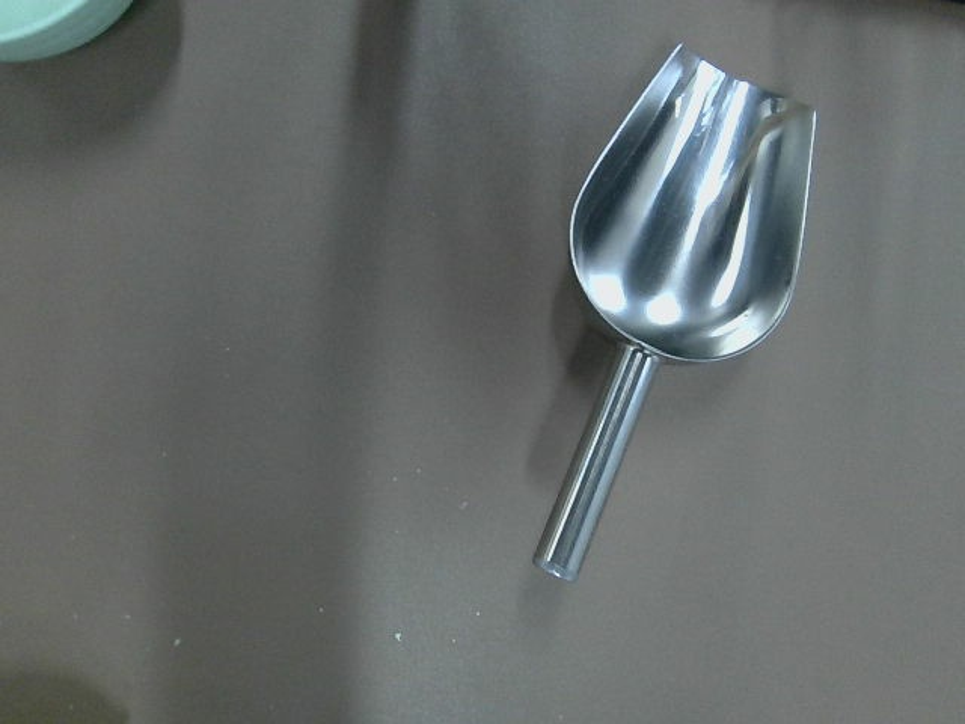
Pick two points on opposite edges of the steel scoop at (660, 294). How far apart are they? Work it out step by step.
Real size: about 23.2 cm
Endpoints: (533, 560), (760, 88)
Size in pixels = sqrt((760 - 533)^2 + (560 - 88)^2) = 524 px
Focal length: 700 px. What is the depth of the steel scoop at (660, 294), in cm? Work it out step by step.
Distance = focal length * real size / size in pixels = 700 * 23.2 / 524 = 31.0 cm
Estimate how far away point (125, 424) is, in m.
0.307
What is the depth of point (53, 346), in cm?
30.6
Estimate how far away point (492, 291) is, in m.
0.318
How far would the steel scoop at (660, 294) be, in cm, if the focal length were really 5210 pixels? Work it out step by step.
Distance = focal length * real size / size in pixels = 5210 * 23.2 / 524 = 230.7 cm
